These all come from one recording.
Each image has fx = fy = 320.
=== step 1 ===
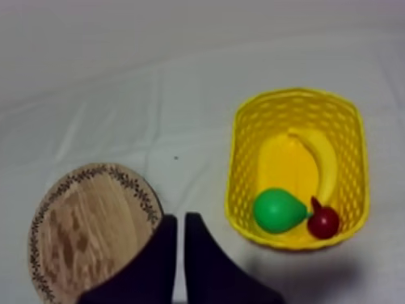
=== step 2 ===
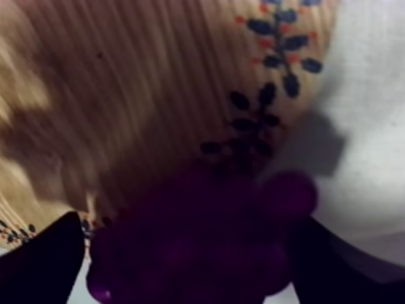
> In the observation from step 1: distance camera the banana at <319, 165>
From the lens, the banana at <319, 165> is about 45.4 centimetres away.
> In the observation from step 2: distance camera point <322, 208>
The distance between the lens and point <322, 208> is 15.0 centimetres.
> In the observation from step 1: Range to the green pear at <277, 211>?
From the lens, the green pear at <277, 211> is about 40.3 centimetres away.
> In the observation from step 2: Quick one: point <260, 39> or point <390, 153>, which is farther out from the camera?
Of point <390, 153> and point <260, 39>, the one sitting further away is point <390, 153>.
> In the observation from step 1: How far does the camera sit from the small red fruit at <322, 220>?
Seen from the camera, the small red fruit at <322, 220> lies at a depth of 39.4 centimetres.
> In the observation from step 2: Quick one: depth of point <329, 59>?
The depth of point <329, 59> is 10.4 centimetres.
